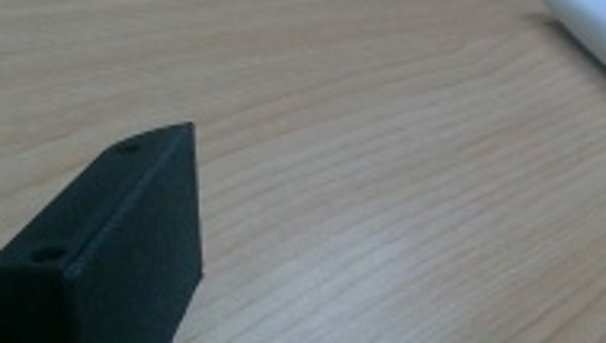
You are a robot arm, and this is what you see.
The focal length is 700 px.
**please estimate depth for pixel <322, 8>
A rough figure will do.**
11 inches.

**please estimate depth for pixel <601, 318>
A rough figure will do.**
7 inches.

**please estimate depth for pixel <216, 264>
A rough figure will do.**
7 inches.

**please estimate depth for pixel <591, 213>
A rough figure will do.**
8 inches.

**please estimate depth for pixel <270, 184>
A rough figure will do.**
8 inches.

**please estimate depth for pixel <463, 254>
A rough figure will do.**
7 inches.

